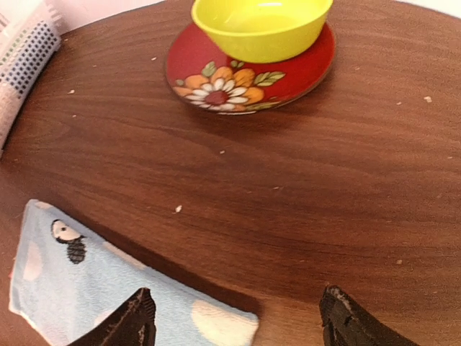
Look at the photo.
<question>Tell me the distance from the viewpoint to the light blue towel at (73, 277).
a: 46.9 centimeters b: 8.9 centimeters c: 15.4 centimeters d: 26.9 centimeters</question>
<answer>c</answer>
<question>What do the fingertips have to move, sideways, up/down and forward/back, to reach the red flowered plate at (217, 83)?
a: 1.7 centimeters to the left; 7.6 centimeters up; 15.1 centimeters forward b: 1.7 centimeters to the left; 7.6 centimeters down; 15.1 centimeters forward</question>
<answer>a</answer>
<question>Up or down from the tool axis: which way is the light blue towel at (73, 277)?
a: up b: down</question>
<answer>b</answer>
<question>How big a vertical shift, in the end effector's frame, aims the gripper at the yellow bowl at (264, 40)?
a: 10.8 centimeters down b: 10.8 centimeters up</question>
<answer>b</answer>
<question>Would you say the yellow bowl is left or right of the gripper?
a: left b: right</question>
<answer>b</answer>
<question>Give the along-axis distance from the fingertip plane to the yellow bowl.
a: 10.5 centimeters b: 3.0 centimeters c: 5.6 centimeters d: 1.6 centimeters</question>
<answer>a</answer>
